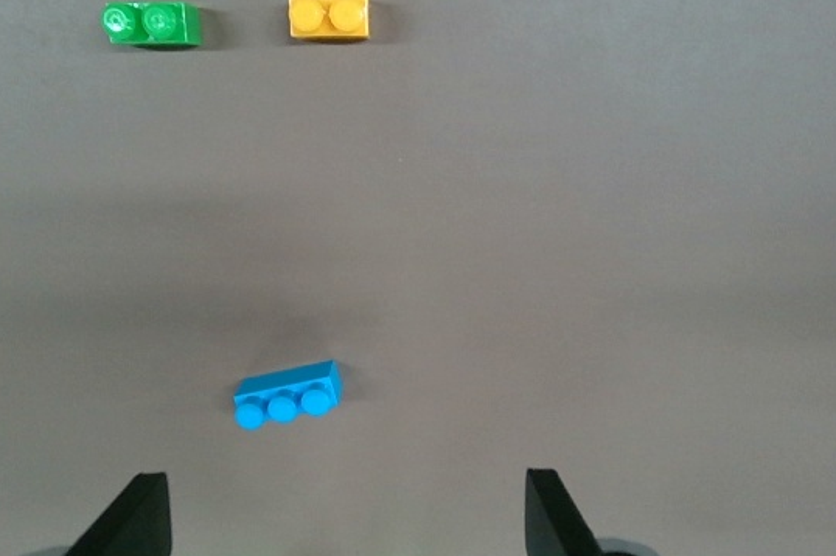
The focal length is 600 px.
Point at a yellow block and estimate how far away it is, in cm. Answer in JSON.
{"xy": [328, 17], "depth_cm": 47.5}
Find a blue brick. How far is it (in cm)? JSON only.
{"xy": [286, 395], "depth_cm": 57.2}
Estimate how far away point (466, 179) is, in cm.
54.9
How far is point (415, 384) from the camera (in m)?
0.611
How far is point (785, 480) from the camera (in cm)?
64.0
